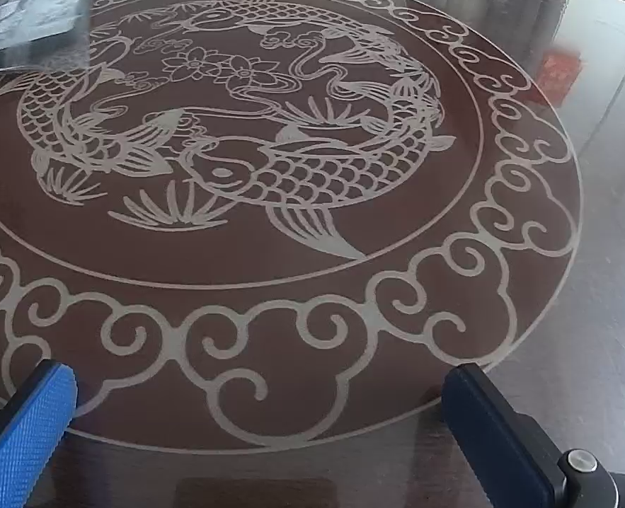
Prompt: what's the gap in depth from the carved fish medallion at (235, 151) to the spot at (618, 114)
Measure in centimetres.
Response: 6.5 centimetres

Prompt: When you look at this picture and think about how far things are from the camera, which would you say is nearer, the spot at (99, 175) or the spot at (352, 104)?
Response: The spot at (99, 175)

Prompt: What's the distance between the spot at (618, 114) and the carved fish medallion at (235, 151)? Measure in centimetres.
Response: 25.7 centimetres

